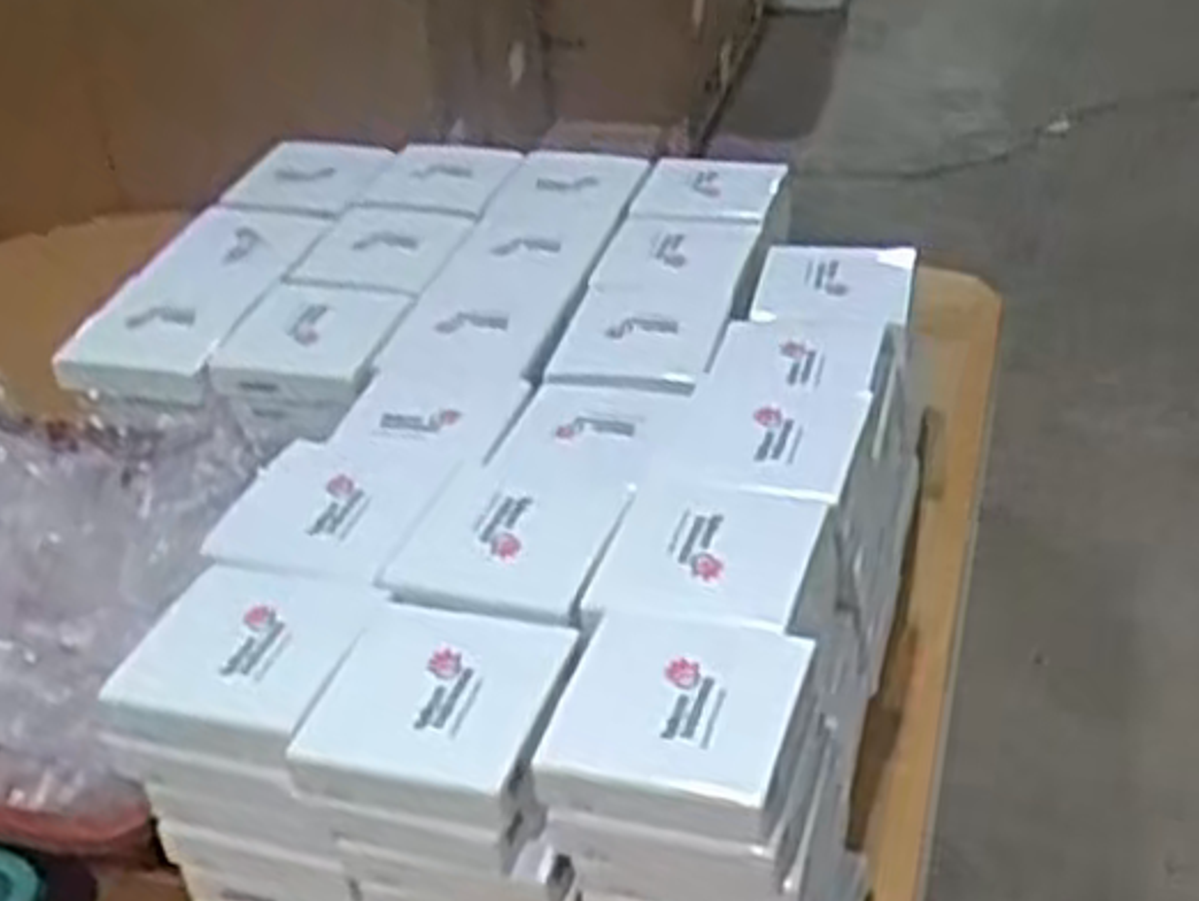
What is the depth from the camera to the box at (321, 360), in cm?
85.6
